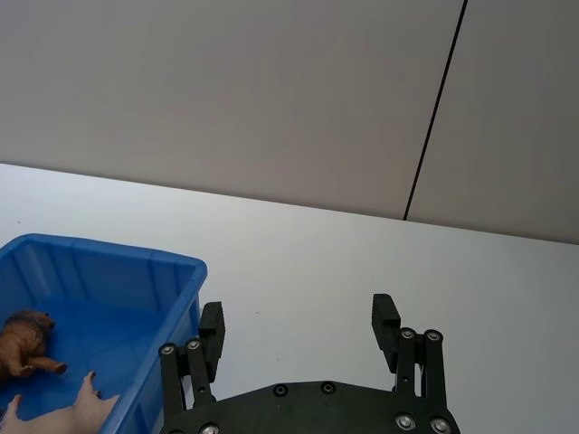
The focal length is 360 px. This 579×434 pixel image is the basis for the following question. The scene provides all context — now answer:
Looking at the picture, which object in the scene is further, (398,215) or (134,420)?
(398,215)

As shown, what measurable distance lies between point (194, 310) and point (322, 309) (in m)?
0.133

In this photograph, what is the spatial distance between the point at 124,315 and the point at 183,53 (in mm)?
326

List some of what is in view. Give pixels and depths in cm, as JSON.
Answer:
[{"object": "box", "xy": [109, 254], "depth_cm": 31.3}]

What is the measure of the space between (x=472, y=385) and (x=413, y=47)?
355 mm

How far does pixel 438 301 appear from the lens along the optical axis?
0.389 metres

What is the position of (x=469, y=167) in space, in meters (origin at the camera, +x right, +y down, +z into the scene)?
(0.237, -0.065, 0.464)

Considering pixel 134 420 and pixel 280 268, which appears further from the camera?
pixel 280 268

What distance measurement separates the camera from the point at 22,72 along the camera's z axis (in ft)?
1.665

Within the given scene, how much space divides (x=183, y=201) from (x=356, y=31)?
323 mm

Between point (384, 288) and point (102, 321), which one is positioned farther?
point (384, 288)

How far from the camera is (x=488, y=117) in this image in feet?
1.402

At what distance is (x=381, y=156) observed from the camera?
480mm

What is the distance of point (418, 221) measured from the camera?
52.1cm

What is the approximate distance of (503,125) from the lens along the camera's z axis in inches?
16.87

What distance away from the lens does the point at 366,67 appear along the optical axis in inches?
16.72

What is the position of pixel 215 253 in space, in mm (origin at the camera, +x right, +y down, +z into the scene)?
(-88, 44, 432)

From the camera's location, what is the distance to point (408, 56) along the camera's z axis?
410mm
